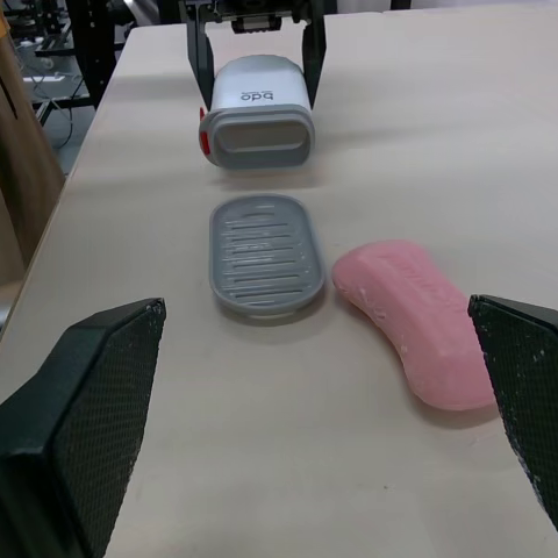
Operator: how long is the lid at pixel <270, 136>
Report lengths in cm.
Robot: 7 centimeters or so.
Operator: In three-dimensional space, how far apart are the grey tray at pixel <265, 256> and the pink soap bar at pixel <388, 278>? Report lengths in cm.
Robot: They're about 6 centimeters apart.
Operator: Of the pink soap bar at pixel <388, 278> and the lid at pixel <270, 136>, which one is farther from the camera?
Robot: The lid is further.
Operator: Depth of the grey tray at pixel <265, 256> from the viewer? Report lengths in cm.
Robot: I'd say 22 centimeters.
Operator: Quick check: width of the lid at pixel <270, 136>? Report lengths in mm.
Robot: Something like 39 millimeters.
